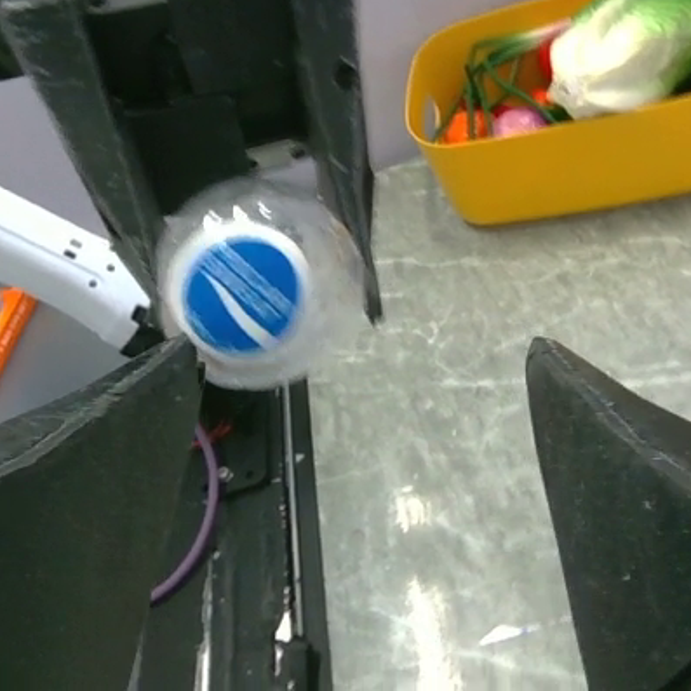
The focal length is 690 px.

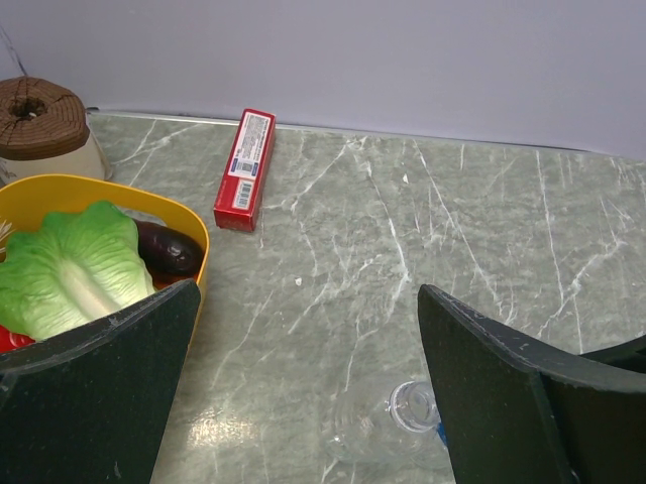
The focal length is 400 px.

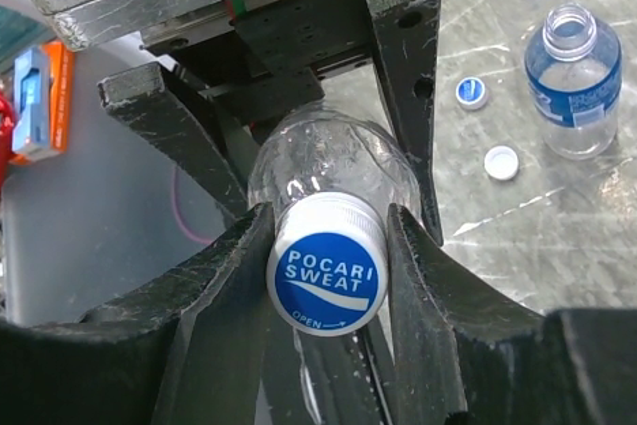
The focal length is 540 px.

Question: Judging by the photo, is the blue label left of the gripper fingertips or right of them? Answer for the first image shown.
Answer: left

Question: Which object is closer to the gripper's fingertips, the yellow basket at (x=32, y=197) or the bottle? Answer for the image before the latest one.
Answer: the bottle

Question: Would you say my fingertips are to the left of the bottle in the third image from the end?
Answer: no

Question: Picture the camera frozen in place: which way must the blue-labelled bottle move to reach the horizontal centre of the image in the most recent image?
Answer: left

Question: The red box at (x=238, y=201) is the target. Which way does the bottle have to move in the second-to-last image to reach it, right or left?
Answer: left

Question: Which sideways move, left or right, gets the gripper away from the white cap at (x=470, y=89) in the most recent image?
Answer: left

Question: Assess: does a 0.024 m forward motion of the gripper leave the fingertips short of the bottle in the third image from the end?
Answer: no

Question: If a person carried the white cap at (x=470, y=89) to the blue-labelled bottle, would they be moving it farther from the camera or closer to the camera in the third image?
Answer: closer

